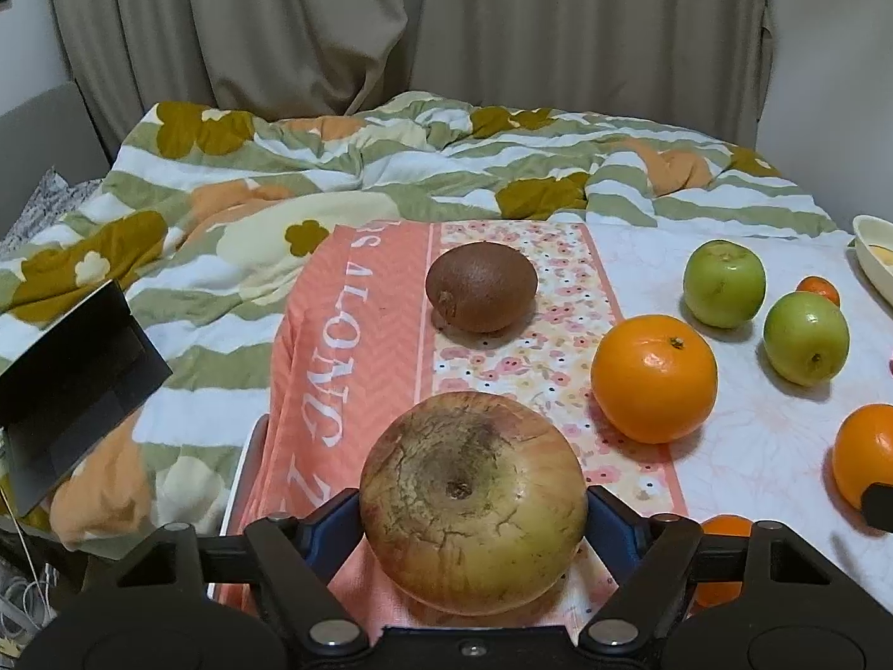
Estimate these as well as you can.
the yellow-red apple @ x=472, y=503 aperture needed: 65mm
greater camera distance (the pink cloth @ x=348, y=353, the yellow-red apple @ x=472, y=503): The pink cloth
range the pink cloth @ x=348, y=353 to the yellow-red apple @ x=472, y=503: 142mm
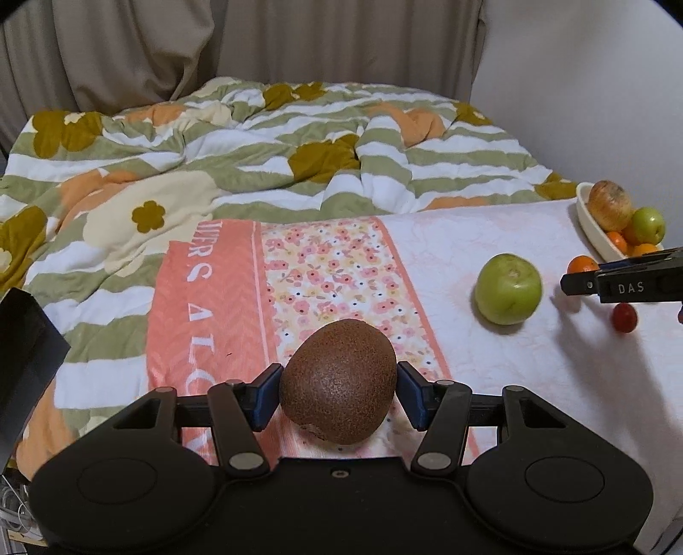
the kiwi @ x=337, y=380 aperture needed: 48mm
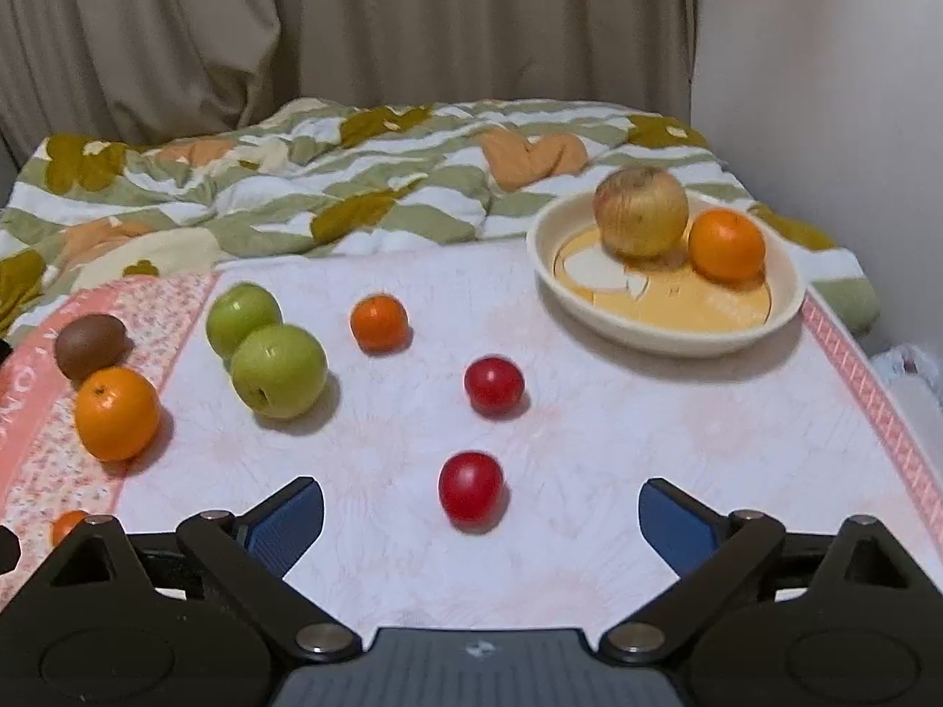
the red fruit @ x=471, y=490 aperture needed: 29mm
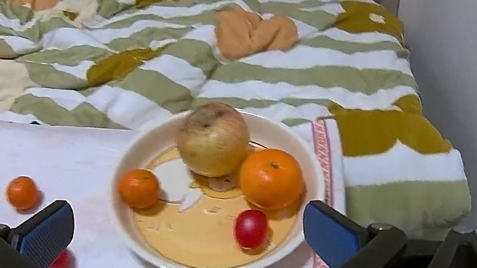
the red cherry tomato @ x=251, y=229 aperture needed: 30mm
